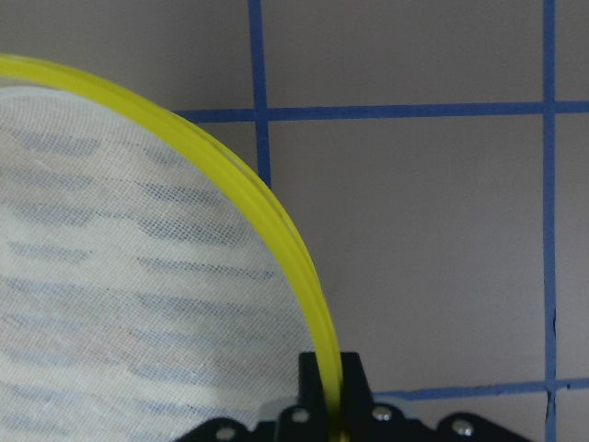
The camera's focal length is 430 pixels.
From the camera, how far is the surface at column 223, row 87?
33.2 centimeters
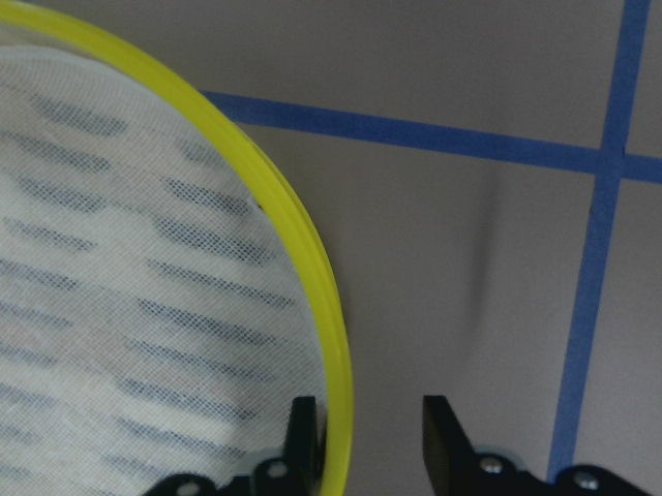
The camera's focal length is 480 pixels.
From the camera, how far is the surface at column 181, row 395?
16.5 centimeters
